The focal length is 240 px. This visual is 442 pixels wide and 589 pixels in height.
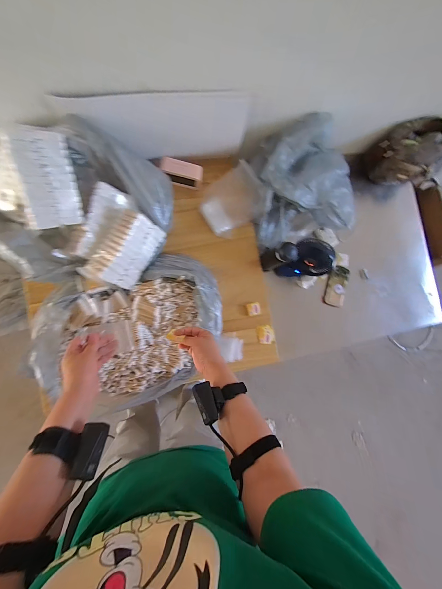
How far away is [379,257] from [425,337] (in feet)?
2.687

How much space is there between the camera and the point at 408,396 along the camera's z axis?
1704 millimetres

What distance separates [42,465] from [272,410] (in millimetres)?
1277

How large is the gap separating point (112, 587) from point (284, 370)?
130.2cm

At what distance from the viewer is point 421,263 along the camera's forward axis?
3.826 feet

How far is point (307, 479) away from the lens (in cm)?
136.7

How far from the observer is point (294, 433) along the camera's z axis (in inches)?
55.36

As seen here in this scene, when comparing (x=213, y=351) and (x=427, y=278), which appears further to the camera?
(x=427, y=278)

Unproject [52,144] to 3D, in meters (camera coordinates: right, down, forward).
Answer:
(-0.373, -0.334, 0.540)

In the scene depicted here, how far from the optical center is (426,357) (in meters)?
1.651

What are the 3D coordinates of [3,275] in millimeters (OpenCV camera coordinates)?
(-999, -86, 1118)

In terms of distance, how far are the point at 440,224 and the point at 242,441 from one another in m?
1.606

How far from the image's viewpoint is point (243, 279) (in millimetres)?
965

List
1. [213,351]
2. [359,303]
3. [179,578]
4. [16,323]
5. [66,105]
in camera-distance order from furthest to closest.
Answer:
[359,303]
[16,323]
[66,105]
[213,351]
[179,578]

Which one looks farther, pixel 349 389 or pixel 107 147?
pixel 349 389

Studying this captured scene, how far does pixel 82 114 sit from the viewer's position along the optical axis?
24.11 inches

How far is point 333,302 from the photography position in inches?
39.10

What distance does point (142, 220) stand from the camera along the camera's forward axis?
0.658 metres

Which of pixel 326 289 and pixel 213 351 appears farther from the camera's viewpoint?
pixel 326 289

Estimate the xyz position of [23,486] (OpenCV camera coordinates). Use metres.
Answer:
(-0.247, 0.240, 0.305)

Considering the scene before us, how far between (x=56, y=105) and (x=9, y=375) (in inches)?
45.37

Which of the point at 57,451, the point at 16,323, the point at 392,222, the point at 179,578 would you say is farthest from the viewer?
the point at 392,222

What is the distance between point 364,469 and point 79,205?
1.975 meters
